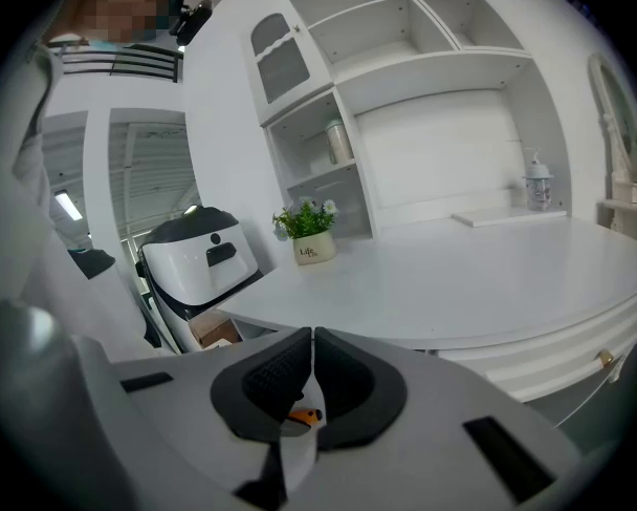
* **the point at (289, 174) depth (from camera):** 54.3 cm.
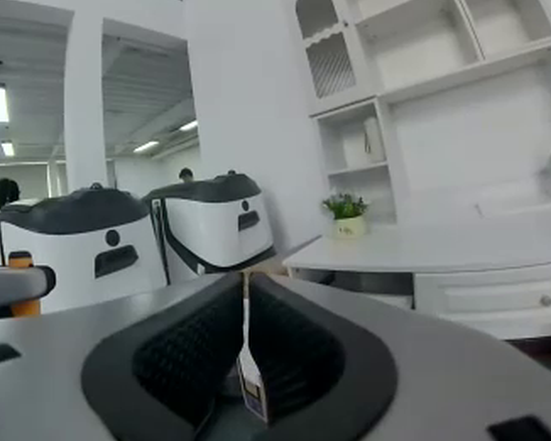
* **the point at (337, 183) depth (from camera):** 110.4 cm.
